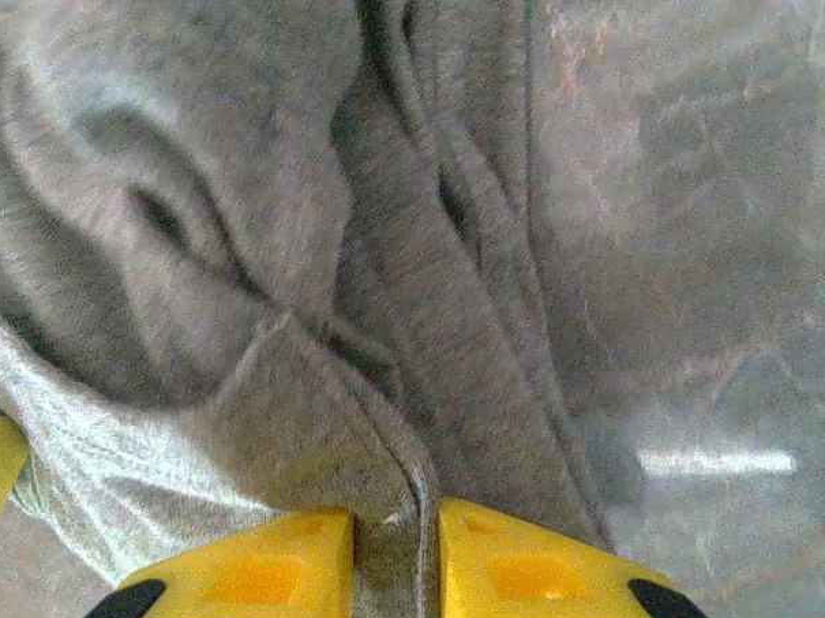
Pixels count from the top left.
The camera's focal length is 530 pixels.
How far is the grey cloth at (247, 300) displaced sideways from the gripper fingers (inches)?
left by 1.2
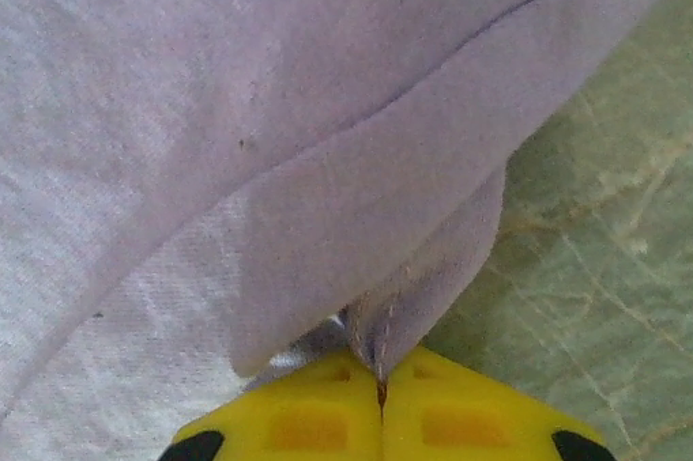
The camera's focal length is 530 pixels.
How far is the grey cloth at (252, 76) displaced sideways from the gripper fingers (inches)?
left by 0.8
